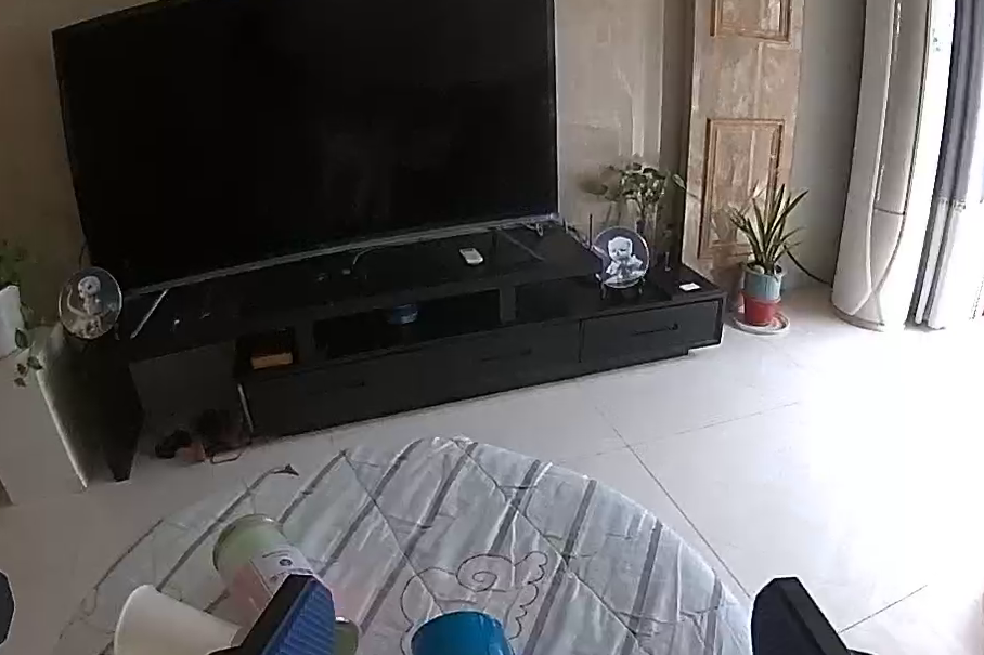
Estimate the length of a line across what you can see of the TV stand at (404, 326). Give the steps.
Real span ≈ 51.2 cm
Edge pixels: (386, 246), (422, 406)
Span in the image = √((422 - 386)² + (406 - 246)²) = 164 px
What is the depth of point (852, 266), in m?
2.50
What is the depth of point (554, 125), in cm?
191.2
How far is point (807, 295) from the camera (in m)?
2.78
